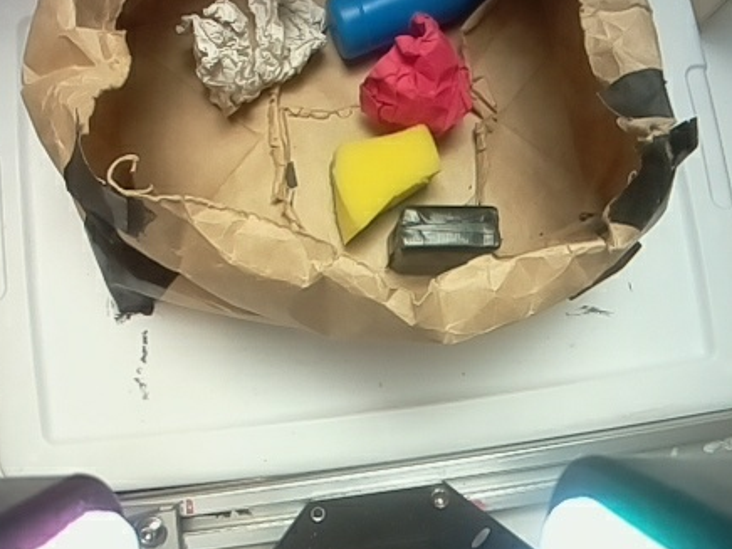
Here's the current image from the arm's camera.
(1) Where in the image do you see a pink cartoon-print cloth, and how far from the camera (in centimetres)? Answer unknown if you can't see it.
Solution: unknown
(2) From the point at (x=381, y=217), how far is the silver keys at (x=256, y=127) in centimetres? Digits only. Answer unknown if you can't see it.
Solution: unknown
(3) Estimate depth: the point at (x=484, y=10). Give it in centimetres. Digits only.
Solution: 31.1
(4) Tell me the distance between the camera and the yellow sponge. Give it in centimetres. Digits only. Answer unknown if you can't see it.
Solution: 27.7
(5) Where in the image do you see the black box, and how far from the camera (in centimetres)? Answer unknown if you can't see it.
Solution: (x=445, y=235), 26.3 centimeters
